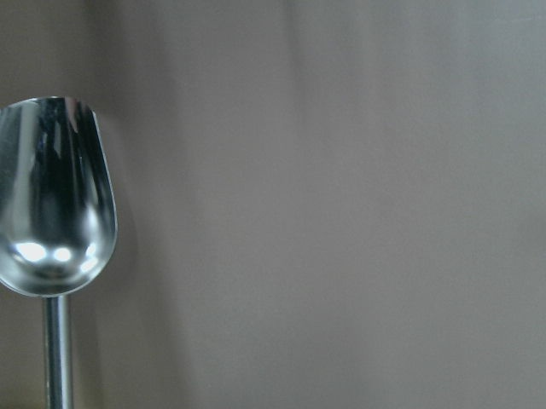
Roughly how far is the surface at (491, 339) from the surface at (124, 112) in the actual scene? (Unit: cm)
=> 38.4
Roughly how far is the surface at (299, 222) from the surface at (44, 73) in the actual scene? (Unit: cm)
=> 22.8
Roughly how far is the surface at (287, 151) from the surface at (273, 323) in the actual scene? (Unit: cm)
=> 15.1
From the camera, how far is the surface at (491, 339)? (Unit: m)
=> 0.372
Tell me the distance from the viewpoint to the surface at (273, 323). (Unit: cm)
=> 34.8
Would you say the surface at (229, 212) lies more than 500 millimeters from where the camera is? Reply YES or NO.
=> NO
